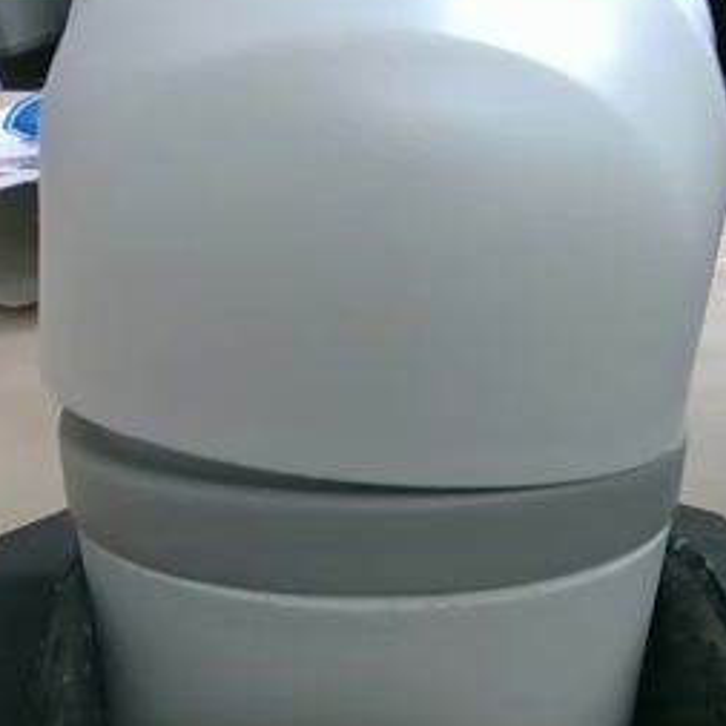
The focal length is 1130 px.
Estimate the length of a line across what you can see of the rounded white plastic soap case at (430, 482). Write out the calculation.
Physical span ≈ 4.0 cm
Edge pixels: (64, 482), (681, 482)
Apparent span = 681 − 64 = 617 px
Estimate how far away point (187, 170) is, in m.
0.064
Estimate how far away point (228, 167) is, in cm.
6.3
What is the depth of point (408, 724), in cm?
7.0
